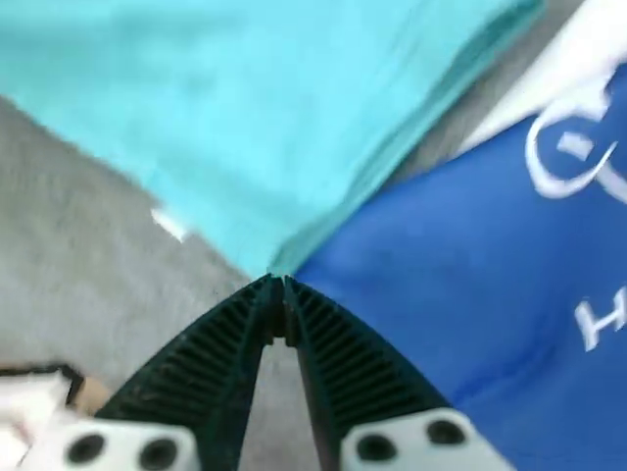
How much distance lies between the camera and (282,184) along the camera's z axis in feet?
0.639

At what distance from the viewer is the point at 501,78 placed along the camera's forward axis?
177 millimetres

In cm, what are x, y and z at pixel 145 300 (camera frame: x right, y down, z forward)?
(-8.2, 3.6, 22.6)

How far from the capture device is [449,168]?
0.505 feet

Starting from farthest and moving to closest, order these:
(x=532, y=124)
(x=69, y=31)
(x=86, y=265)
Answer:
1. (x=86, y=265)
2. (x=69, y=31)
3. (x=532, y=124)

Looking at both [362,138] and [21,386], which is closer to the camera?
[362,138]

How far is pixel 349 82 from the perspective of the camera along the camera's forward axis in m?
0.178

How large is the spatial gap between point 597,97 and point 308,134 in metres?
0.102

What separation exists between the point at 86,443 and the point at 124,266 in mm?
154

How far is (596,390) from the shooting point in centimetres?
18.2

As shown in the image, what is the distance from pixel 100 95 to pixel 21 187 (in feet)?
0.196

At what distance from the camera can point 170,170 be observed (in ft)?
0.640

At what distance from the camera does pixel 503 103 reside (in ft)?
0.587

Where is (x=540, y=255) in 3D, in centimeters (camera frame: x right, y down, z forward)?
(8.4, 0.9, 16.2)

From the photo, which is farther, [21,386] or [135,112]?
[21,386]

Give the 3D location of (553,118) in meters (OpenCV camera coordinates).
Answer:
(0.077, -0.035, 0.140)

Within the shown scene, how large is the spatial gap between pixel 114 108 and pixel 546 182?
0.168m

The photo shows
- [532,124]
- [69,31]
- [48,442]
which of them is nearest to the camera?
[48,442]

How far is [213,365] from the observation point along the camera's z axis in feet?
0.316

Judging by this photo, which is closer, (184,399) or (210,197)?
(184,399)

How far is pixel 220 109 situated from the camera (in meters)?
0.184

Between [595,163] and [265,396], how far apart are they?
195 millimetres

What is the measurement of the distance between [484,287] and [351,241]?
0.176 feet
